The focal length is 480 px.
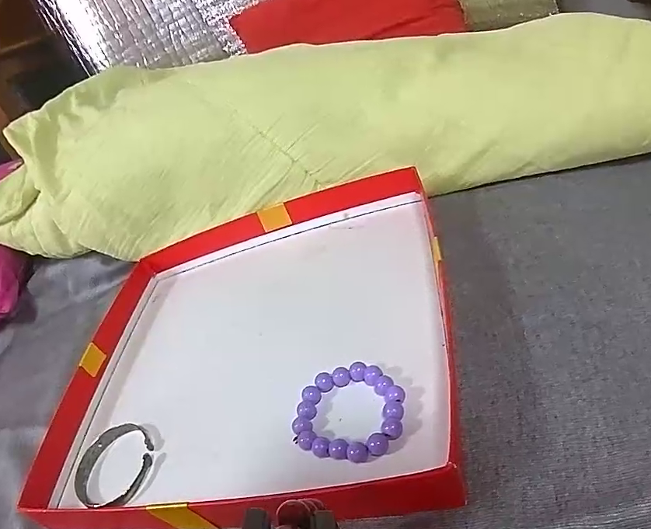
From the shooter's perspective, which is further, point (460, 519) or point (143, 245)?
point (143, 245)

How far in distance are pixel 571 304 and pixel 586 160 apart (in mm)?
171

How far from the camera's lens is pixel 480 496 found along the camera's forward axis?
0.166m

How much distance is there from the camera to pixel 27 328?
22.04 inches

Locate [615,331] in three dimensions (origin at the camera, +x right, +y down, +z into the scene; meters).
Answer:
(0.148, 0.024, 0.211)

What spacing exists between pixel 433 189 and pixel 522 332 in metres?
0.176

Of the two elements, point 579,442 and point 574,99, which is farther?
point 574,99

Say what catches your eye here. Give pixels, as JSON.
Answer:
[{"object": "purple bead bracelet", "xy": [353, 412]}, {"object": "silver bangle", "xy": [114, 467]}, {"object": "red box", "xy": [242, 516]}]

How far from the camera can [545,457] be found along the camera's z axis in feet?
0.558

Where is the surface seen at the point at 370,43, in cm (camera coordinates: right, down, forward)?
(4.6, -21.8, 43.0)

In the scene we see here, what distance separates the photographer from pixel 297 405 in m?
0.228

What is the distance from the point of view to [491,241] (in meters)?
0.306

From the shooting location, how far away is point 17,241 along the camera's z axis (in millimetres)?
520

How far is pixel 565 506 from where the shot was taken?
0.149 meters

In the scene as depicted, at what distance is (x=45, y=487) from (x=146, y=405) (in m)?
0.091

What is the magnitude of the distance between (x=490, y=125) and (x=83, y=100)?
48.4 cm

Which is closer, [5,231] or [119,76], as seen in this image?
[5,231]

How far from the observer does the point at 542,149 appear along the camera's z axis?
1.122ft
